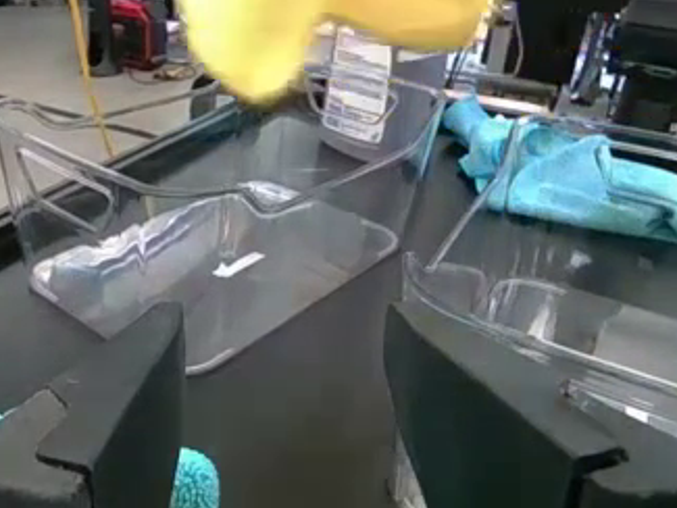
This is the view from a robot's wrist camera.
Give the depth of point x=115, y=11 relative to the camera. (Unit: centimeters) 402.7
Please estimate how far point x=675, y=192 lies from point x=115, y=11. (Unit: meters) 4.131
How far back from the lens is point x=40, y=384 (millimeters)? 315
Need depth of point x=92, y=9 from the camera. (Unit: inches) 156.9
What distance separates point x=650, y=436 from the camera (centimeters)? 7.0
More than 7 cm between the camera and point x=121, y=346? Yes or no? yes
